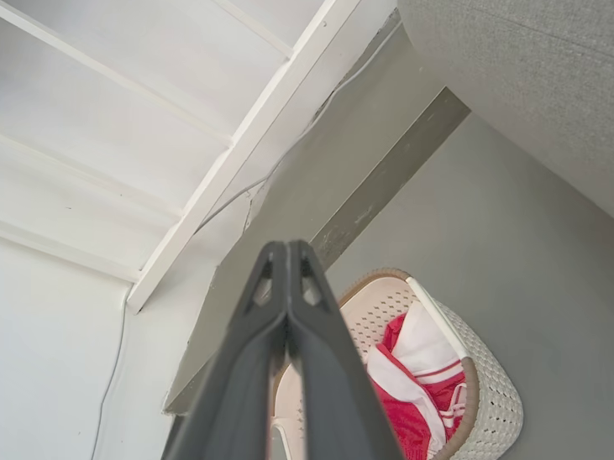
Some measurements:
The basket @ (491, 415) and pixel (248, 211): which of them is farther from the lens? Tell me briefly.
From the camera's viewpoint, the farther of the basket @ (491, 415) and pixel (248, 211) is pixel (248, 211).
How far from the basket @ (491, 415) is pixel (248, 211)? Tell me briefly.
The distance from pixel (248, 211) to the basket @ (491, 415) is 84.9 centimeters.
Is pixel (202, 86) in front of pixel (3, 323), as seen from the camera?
no
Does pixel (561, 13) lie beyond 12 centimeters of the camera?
yes
